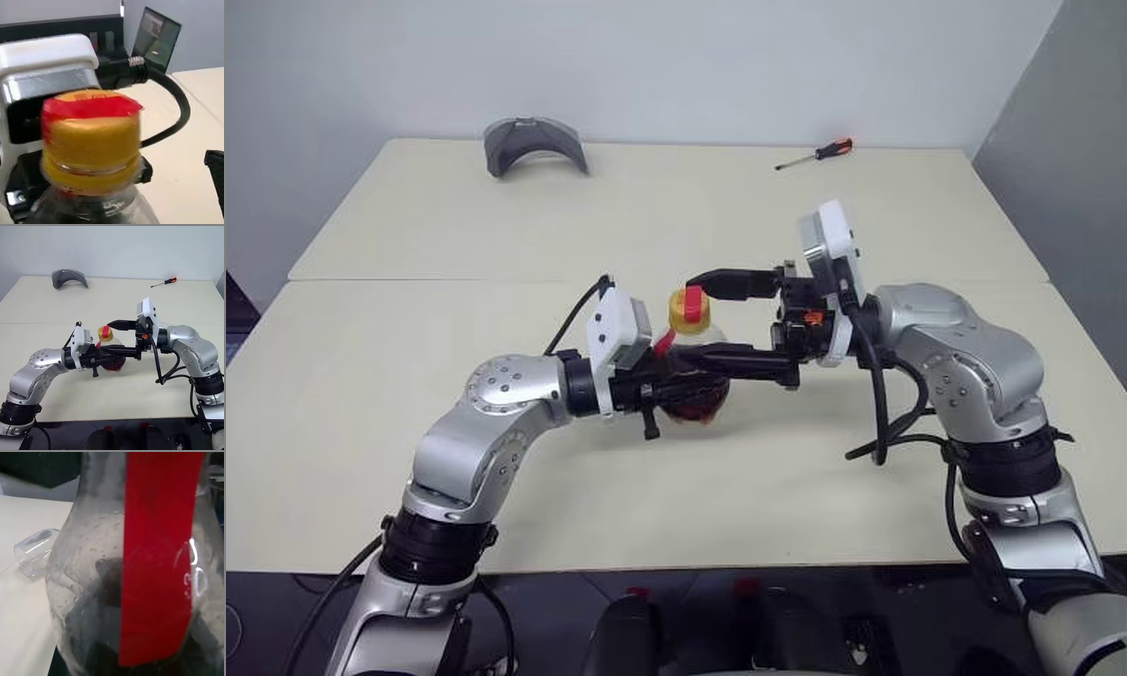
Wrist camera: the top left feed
the yellow cap at (92,135) how wide
[A] 25 mm [B] 96 mm [C] 188 mm [D] 49 mm
A
How far away from the viewer does the yellow cap at (92,135) sit?
[A] 21 mm [B] 38 mm [C] 71 mm [D] 11 mm
C
